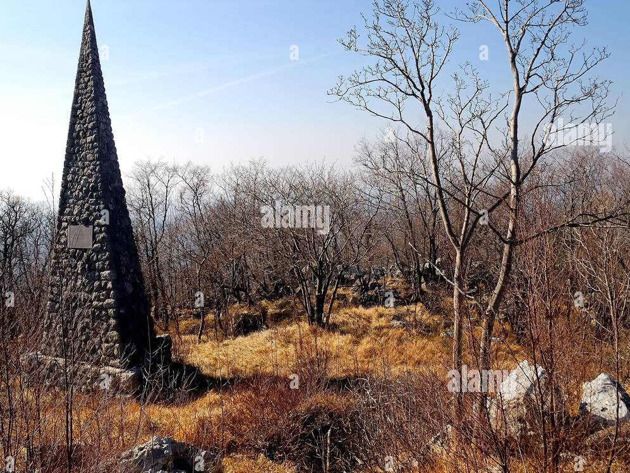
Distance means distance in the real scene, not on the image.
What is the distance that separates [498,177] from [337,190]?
886 cm

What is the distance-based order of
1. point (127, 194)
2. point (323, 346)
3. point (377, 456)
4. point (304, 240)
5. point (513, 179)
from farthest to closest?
1. point (127, 194)
2. point (304, 240)
3. point (323, 346)
4. point (513, 179)
5. point (377, 456)

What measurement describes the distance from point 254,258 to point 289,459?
1323 cm

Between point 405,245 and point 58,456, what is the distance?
19.0m

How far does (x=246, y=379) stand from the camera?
10.1 meters

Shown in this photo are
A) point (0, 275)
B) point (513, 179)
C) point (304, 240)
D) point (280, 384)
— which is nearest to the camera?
point (0, 275)

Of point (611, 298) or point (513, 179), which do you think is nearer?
point (611, 298)

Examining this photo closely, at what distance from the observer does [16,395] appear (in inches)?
194

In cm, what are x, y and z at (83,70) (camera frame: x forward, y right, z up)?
(935, -500, 357)

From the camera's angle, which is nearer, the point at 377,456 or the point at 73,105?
the point at 377,456

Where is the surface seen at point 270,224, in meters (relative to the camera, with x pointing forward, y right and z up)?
(15.86, -1.64, 0.41)

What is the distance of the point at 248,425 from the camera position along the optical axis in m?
7.91

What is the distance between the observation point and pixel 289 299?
20599mm

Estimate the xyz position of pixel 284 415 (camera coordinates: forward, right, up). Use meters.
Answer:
(8.05, -0.58, -3.32)

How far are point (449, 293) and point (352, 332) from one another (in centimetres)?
520

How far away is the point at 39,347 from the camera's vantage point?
5.64m

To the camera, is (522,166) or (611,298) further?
(522,166)

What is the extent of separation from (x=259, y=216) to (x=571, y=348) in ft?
41.9

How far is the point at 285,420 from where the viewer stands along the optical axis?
7948 mm

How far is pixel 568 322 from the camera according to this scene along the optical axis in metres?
5.22

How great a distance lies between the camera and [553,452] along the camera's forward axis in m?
4.04

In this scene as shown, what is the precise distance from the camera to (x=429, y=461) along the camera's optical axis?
5171 mm

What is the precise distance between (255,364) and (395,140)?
38.2 feet
